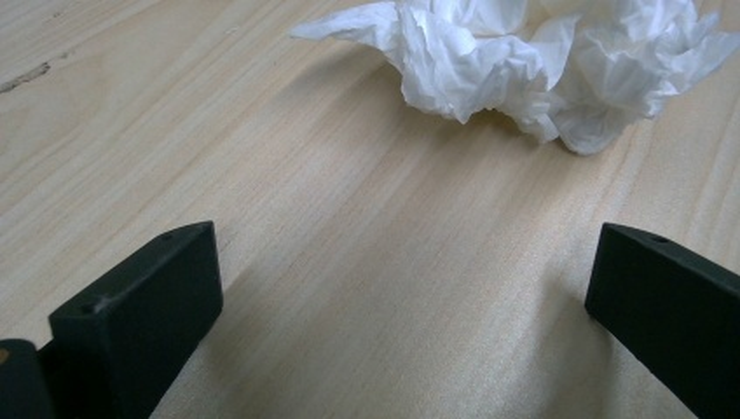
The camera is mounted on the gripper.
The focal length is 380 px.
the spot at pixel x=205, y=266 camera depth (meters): 0.08
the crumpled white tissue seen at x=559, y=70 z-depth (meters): 0.09
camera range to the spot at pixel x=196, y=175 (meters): 0.11
